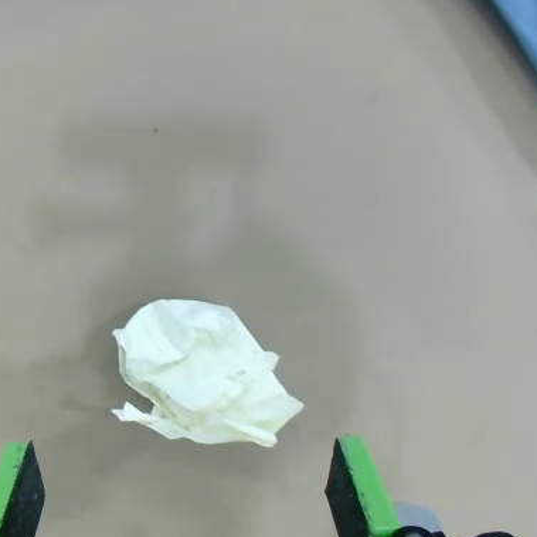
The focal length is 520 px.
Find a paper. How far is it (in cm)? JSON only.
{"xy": [189, 354], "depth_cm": 18.9}
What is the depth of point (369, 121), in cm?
19.9
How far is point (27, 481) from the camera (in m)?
0.122
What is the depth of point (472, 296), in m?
0.212
